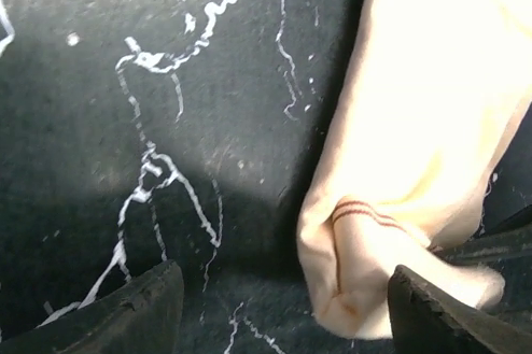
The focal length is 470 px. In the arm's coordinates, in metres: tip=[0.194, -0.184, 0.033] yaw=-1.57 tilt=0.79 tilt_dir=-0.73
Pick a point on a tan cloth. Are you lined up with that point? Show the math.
Tan cloth: pixel (465, 13)
Spot straight below the gripper: (251, 251)
Offset right in the image ~ 0.088 m
Offset up in the image ~ 0.083 m
Image right, in the arm's axes = (cos(yaw), sin(yaw)) = (cos(-1.57), sin(-1.57)) = (0.001, -1.000)
Image up, in the arm's axes = (-sin(yaw), cos(yaw)) = (1.000, 0.001)
Move = offset right * image right + offset up * image up = 0.088 * (0.001, -1.000) + 0.083 * (1.000, 0.001) = (0.083, -0.088) m
Goal = tip + move = (0.194, -0.184) + (0.083, -0.088) = (0.277, -0.272) m
Length of the move = sqrt(0.083**2 + (-0.088)**2) = 0.121 m
Lined up (within 0.02 m)? 0.121 >= 0.02, so no
